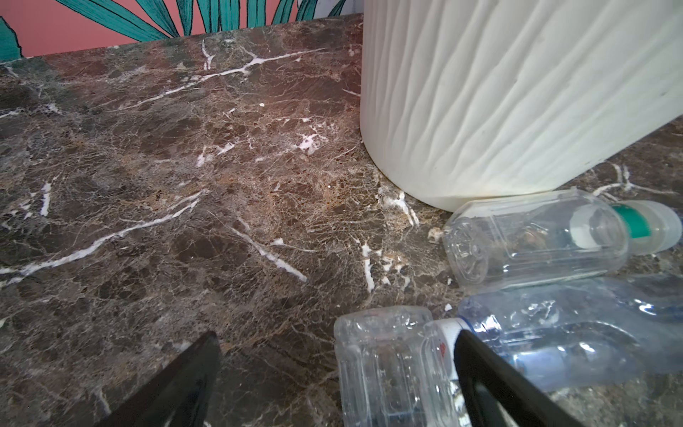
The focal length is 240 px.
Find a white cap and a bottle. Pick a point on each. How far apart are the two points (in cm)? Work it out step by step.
White cap: at (449, 326), depth ≈ 15.1 cm
Bottle: at (546, 237), depth ≈ 16.0 cm
Difference across the image ≈ 8.6 cm
Depth difference = 16.0 − 15.1 = 0.9 cm
Distance = √(difference across the image² + depth difference²) = √(8.6² + 0.9²) = 8.6 cm
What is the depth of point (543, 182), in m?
0.172
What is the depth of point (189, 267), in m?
0.207
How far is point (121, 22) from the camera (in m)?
0.363
